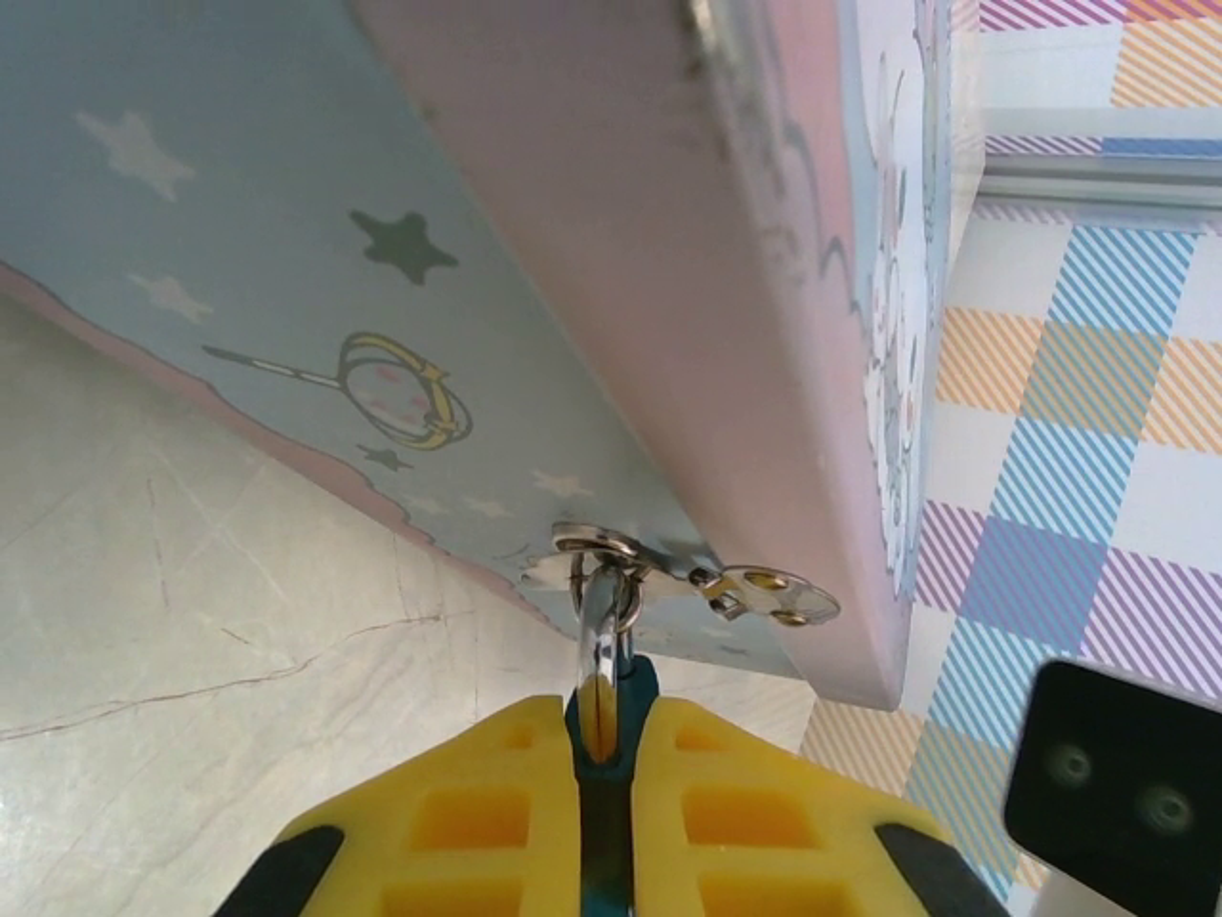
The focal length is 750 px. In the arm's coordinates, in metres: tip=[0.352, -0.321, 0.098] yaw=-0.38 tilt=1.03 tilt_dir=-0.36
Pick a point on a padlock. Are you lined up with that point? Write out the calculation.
Padlock: at (602, 652)
Going straight down, the gripper lands at: (229, 572)
Error right in the image ≈ -0.002 m
Error up in the image ≈ 0.016 m (as if seen from straight overhead; perspective puts the point's pixel below the landing spot)
Image right, in the arm's axes = (cos(yaw), sin(yaw)) = (cos(-0.38), sin(-0.38)) = (0.929, -0.371)
Image up, in the arm's axes = (-sin(yaw), cos(yaw)) = (0.371, 0.929)
Move = error right × image right + error up × image up = -0.002 × (0.929, -0.371) + 0.016 × (0.371, 0.929) = (0.004, 0.016) m
New position = tip + move = (0.352, -0.321) + (0.004, 0.016) = (0.356, -0.305) m
Distance to move = √(0.004² + 0.016²) = 0.016 m
Lined up (within 0.02 m)? 0.016 < 0.02, so yes
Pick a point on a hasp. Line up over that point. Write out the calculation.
Hasp: at (659, 568)
Going straight down, the gripper lands at: (229, 572)
Error right in the image ≈ 0.013 m
Error up in the image ≈ 0.018 m
Image right, in the arm's axes = (cos(yaw), sin(yaw)) = (cos(-0.38), sin(-0.38)) = (0.929, -0.371)
Image up, in the arm's axes = (-sin(yaw), cos(yaw)) = (0.371, 0.929)
Move = error right × image right + error up × image up = 0.013 × (0.929, -0.371) + 0.018 × (0.371, 0.929) = (0.019, 0.012) m
New position = tip + move = (0.352, -0.321) + (0.019, 0.012) = (0.371, -0.309) m
Distance to move = √(0.019² + 0.012²) = 0.022 m
Lined up already (within 0.02 m)? 0.022 ≥ 0.02, so no
